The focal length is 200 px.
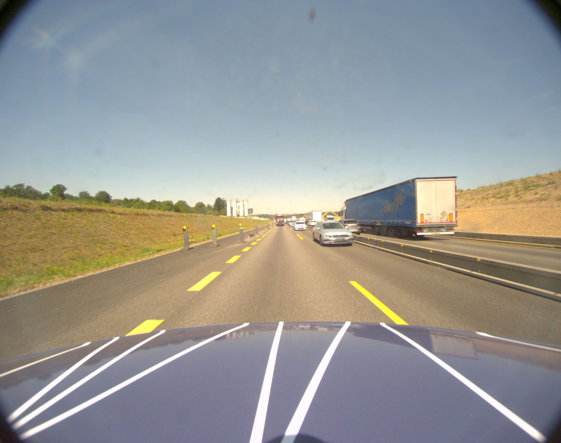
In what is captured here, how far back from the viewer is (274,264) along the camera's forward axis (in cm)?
753

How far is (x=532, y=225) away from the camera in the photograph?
90.7 feet

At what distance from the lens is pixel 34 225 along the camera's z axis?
994cm

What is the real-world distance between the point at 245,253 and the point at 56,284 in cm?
680

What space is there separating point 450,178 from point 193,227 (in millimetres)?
25322

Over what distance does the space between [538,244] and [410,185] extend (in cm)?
610

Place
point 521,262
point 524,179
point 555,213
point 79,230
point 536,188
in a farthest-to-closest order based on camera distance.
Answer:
point 524,179 → point 536,188 → point 555,213 → point 79,230 → point 521,262

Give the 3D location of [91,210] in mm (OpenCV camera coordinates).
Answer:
(-13576, -957, 14092)

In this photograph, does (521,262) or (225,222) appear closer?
(521,262)

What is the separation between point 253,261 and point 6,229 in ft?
36.5

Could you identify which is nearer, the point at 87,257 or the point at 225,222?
the point at 87,257

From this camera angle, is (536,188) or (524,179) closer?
(536,188)

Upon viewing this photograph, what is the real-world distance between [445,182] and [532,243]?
4634 mm

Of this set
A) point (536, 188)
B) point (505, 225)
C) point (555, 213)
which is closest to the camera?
point (555, 213)

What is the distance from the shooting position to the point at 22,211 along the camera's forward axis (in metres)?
10.2

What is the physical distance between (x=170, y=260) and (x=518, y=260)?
13960mm

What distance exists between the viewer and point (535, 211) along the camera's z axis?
1179 inches

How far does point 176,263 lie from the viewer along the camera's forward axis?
853 cm

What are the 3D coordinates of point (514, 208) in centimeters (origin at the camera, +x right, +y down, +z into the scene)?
(3952, -262, 3341)

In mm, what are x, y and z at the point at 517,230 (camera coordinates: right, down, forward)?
(34094, 966, 28512)

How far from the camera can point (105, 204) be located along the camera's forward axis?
15.1 metres

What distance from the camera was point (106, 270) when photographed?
819 centimetres

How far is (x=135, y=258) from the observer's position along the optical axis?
10815 mm
